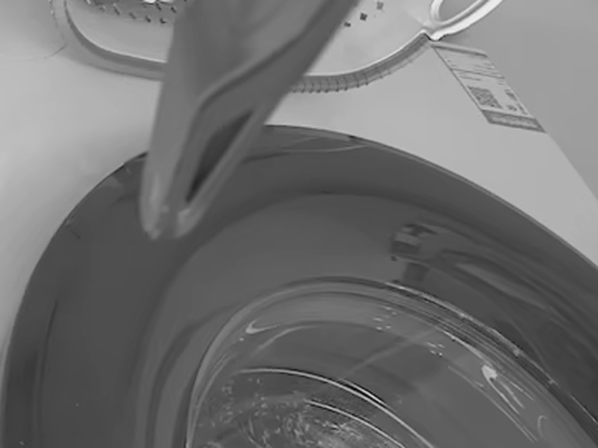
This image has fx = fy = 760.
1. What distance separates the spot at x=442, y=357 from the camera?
51.4 cm.
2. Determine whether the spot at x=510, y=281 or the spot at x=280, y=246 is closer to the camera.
The spot at x=280, y=246.
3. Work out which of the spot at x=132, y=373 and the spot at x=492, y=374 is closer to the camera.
The spot at x=132, y=373.
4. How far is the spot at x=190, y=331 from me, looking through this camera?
36.5 cm.
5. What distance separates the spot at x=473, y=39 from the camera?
80.9 cm.
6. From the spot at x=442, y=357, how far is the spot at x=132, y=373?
24.6 cm.
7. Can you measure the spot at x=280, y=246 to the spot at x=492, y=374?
16.9 cm.
